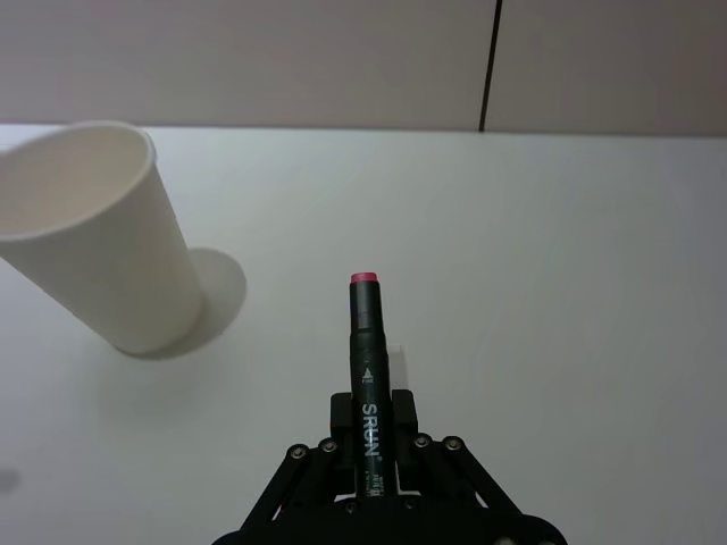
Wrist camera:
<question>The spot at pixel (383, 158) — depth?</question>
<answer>Its depth is about 37.7 cm.</answer>
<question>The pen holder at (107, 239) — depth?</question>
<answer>Its depth is about 19.8 cm.</answer>
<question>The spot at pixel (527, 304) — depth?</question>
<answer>Its depth is about 26.9 cm.</answer>
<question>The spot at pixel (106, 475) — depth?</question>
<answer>Its depth is about 22.6 cm.</answer>
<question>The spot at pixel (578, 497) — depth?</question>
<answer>Its depth is about 20.4 cm.</answer>
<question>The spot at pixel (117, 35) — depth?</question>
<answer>Its depth is about 38.2 cm.</answer>
